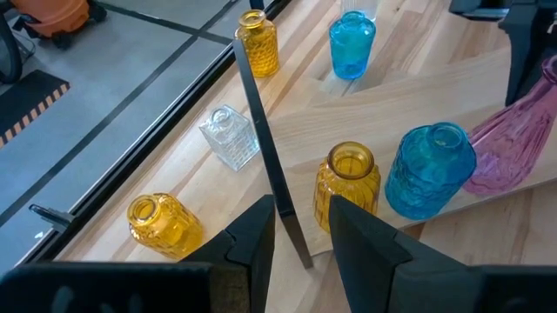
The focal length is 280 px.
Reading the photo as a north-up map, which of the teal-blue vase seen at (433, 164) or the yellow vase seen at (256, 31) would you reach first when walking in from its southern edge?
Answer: the teal-blue vase
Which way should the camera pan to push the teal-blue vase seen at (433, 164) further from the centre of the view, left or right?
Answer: left
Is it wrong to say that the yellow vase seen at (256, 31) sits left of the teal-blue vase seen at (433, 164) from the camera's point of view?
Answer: no
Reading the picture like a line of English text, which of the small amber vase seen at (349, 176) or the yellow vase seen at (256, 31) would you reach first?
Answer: the yellow vase
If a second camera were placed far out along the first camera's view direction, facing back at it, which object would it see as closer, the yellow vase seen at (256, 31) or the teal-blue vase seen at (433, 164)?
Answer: the yellow vase
